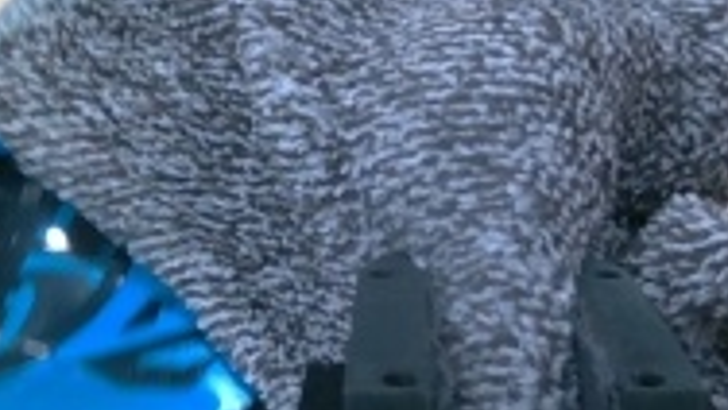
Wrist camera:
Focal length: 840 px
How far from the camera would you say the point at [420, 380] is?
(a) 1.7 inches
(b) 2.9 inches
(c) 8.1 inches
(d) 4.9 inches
(b) 2.9 inches

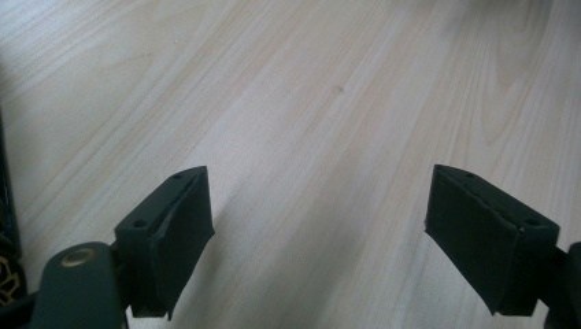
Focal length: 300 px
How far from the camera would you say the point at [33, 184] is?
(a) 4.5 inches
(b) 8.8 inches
(a) 4.5 inches

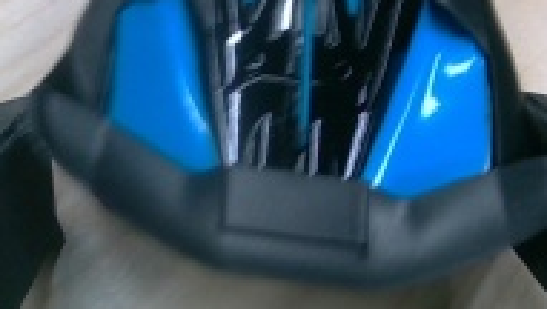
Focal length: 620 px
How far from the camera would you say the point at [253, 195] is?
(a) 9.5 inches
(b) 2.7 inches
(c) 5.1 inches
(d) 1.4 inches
(b) 2.7 inches

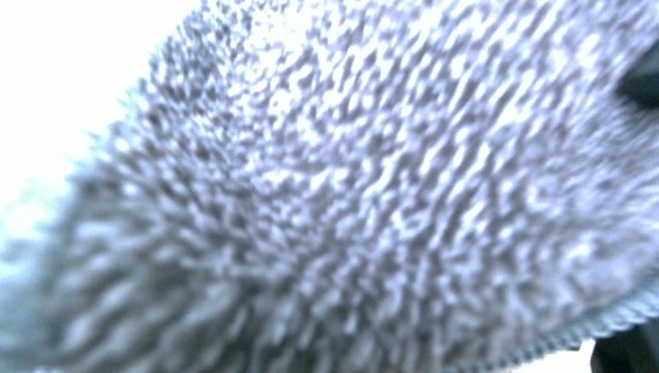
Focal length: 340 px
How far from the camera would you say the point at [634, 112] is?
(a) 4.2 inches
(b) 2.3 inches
(b) 2.3 inches

